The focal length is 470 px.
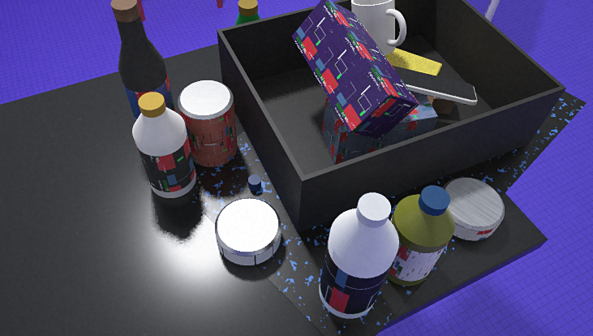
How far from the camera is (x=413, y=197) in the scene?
52.9 centimetres

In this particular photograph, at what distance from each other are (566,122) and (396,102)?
371 mm

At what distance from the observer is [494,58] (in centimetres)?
74.2

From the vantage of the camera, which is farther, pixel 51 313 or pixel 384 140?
pixel 384 140

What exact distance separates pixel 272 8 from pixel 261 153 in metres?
1.815

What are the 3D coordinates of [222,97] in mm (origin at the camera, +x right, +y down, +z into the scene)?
(-99, -94, 624)

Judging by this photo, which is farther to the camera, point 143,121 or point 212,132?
point 212,132

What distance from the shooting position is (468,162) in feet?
2.291

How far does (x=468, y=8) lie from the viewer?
0.759m

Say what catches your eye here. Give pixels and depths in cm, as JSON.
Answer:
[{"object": "can", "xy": [247, 231], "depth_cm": 58.9}, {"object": "phone", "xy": [438, 86], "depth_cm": 67.9}, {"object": "bottle", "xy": [420, 234], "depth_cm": 50.7}]

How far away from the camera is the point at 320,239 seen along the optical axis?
0.626 meters

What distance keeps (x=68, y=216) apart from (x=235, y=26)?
36.1cm

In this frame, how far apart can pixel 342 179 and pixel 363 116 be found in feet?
0.277

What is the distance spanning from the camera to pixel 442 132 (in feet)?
1.942

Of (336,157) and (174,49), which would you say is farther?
(174,49)

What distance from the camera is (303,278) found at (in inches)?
23.31

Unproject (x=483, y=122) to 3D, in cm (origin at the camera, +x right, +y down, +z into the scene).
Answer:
(24.4, -6.0, 61.8)

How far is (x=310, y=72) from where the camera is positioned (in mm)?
819
